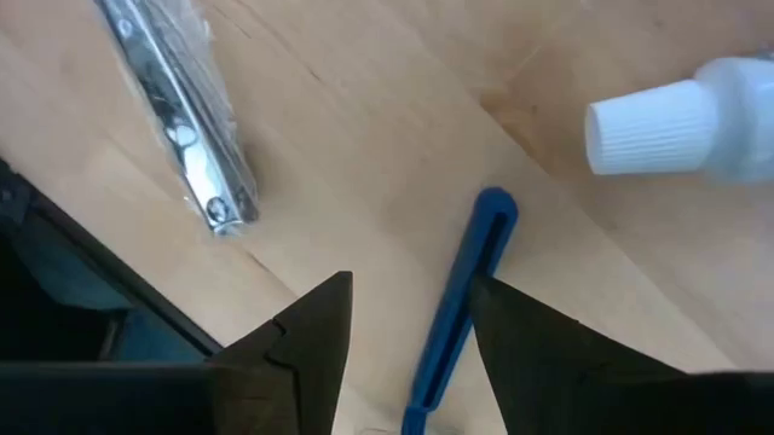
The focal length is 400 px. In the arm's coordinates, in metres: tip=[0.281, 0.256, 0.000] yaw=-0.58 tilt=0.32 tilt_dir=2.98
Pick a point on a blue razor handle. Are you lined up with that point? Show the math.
Blue razor handle: pixel (454, 315)
Going straight down, the gripper lands at: (432, 256)
Gap right in the picture ≈ 0.008 m
Gap up in the picture ≈ -0.018 m
Picture right, in the arm's axes = (cos(yaw), sin(yaw)) = (cos(-0.58), sin(-0.58)) = (0.836, -0.548)
Picture up, in the arm's axes = (-sin(yaw), cos(yaw)) = (0.548, 0.836)
Move = gap right * picture right + gap up * picture up = 0.008 * (0.836, -0.548) + (-0.018) * (0.548, 0.836) = (-0.003, -0.019) m
New position = tip + move = (0.281, 0.256) + (-0.003, -0.019) = (0.278, 0.237) m
Distance to move = sqrt((-0.003)^2 + (-0.019)^2) = 0.019 m
Lined up (within 0.02 m)? 0.019 < 0.02, so yes
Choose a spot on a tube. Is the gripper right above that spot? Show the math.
Tube: pixel (664, 121)
Going straight down, the gripper lands at: (432, 256)
Gap right in the picture ≈ 0.046 m
Gap up in the picture ≈ 0.049 m
Picture right, in the arm's axes = (cos(yaw), sin(yaw)) = (cos(-0.58), sin(-0.58)) = (0.836, -0.548)
Picture up, in the arm's axes = (-sin(yaw), cos(yaw)) = (0.548, 0.836)
Move = gap right * picture right + gap up * picture up = 0.046 * (0.836, -0.548) + 0.049 * (0.548, 0.836) = (0.065, 0.016) m
New position = tip + move = (0.281, 0.256) + (0.065, 0.016) = (0.346, 0.272) m
Distance to move = sqrt(0.065^2 + 0.016^2) = 0.067 m
Lined up (within 0.02 m)? 0.067 >= 0.02, so no
